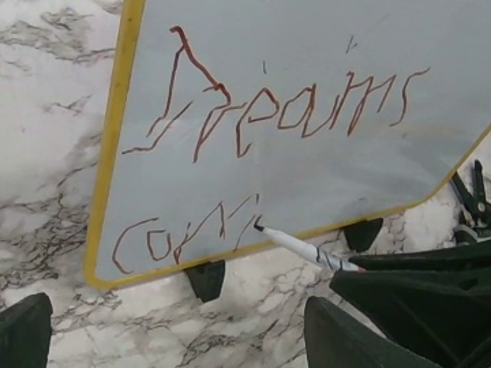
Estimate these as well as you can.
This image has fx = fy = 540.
- Which is horizontally closer to the right edge of the image, the writing seen at (198, 94) or the white marker seen at (307, 251)?
= the white marker
- If I nudge the white marker seen at (307, 251) closer to the writing seen at (198, 94), which way does it travel in the photo, left or right?
= left
